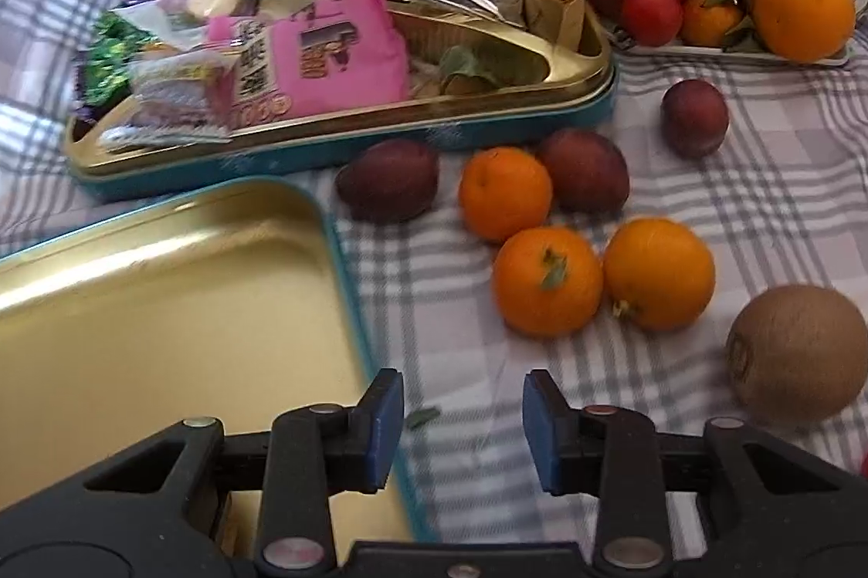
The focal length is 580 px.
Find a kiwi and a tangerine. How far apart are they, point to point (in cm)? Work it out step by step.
Kiwi: at (798, 346), depth ≈ 17.0 cm
Tangerine: at (544, 273), depth ≈ 20.0 cm
Difference in the image plane ≈ 8.8 cm
Depth difference = 20.0 - 17.0 = 3.0 cm
Straight-line distance = √(difference in the image plane² + depth difference²) = √(8.8² + 3.0²) = 9.3 cm
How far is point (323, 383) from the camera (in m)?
0.209
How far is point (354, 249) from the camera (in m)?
0.242
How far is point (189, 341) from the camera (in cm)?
21.8
